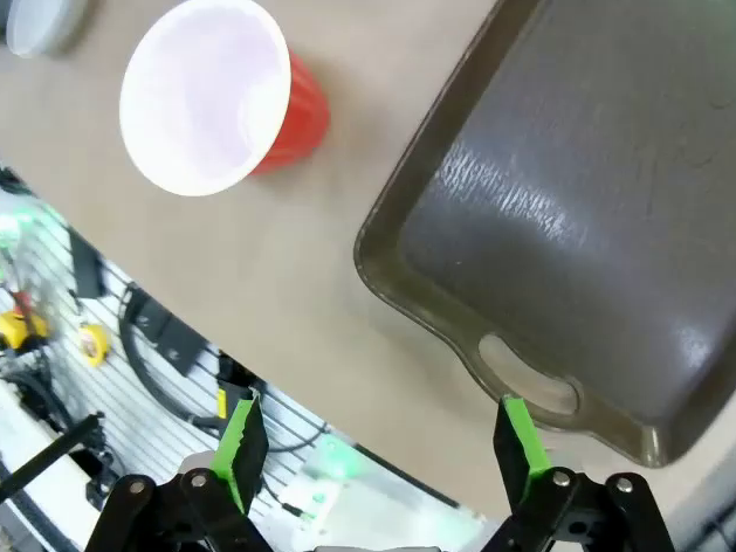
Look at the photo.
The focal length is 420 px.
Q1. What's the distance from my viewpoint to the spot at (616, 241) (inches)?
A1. 9.5 inches

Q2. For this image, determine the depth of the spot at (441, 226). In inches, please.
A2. 10.6 inches

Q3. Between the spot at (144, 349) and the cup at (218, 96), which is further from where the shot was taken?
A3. the spot at (144, 349)

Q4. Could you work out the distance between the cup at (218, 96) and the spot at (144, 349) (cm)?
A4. 46.5 centimetres

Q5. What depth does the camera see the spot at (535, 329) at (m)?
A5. 0.267 metres

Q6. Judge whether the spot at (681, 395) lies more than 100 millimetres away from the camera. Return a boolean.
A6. true

